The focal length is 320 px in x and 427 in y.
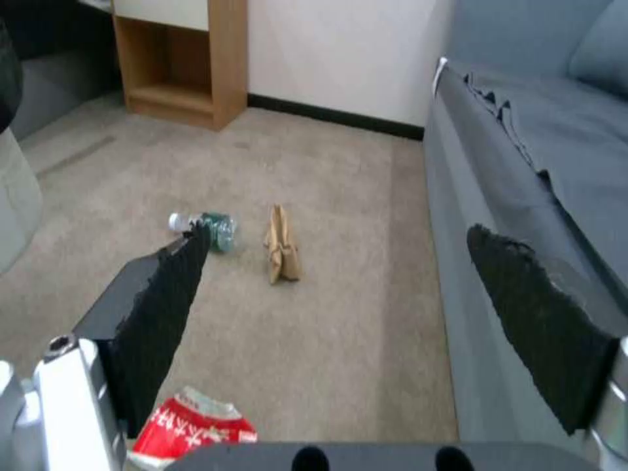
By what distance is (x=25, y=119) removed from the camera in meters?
1.03

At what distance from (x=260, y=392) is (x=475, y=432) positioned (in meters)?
0.31

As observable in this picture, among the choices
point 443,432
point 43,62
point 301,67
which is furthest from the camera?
point 301,67

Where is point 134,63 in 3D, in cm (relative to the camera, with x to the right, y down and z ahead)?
(-73.2, -52.6, 127.3)

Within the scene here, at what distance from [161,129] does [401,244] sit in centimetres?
95.4

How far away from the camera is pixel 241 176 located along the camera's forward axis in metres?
1.01

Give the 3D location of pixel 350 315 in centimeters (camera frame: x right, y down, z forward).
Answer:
(7.0, 11.9, 64.2)

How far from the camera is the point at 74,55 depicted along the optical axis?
4.037ft

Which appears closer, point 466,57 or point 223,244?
point 223,244

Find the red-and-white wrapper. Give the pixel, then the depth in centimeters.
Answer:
(193,428), 43.1 centimeters

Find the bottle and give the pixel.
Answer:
(212, 228)

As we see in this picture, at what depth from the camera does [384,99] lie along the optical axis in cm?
138.9

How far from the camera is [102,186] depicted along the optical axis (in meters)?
0.88

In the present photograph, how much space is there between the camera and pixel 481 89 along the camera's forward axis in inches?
25.40

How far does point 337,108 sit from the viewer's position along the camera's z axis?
1443 millimetres

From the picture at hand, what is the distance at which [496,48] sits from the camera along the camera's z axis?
1.09 m

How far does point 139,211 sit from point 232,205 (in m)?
0.24

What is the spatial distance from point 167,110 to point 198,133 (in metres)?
0.17

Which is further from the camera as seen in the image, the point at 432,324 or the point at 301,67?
the point at 301,67

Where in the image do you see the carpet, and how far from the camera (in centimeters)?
(340, 367), 55.3 centimeters
